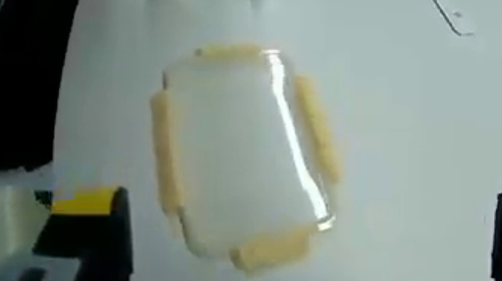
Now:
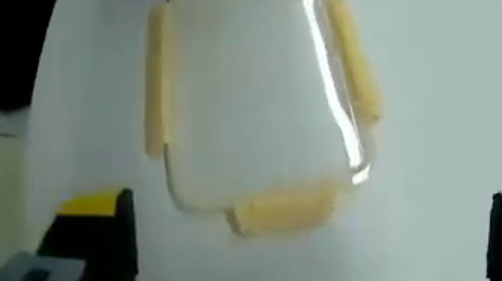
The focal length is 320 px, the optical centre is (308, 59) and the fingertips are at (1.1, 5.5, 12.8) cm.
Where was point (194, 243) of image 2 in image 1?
[207, 280]
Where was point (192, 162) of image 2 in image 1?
[201, 218]
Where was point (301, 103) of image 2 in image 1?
[278, 168]
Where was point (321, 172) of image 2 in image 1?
[297, 222]
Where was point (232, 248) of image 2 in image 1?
out of view
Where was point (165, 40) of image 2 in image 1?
[171, 124]
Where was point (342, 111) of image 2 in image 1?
[308, 176]
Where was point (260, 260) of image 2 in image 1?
out of view
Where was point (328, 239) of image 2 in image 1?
[307, 272]
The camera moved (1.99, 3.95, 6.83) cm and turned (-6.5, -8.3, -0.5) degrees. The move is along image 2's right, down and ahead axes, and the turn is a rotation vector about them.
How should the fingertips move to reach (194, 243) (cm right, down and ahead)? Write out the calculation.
Match in image 1: (207, 280)
Lens distortion: too large to triangulate
Estimated depth ≈ 16.8 cm
Right of the camera ≈ -7.2 cm
Down from the camera ≈ 11.7 cm
Offset = (right, down, depth) - fingertips = (-7.2, 11.7, 16.8) - (1.1, 5.5, 12.8) = (-8.3, 6.2, 4.0) cm
Between the fingers? no
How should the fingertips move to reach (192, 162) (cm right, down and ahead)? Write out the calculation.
Match in image 1: (201, 218)
Lens distortion: too large to triangulate
Estimated depth ≈ 19.5 cm
Right of the camera ≈ -7.7 cm
Down from the camera ≈ 6.9 cm
Offset = (right, down, depth) - fingertips = (-7.7, 6.9, 19.5) - (1.1, 5.5, 12.8) = (-8.8, 1.4, 6.7) cm
Between the fingers? no
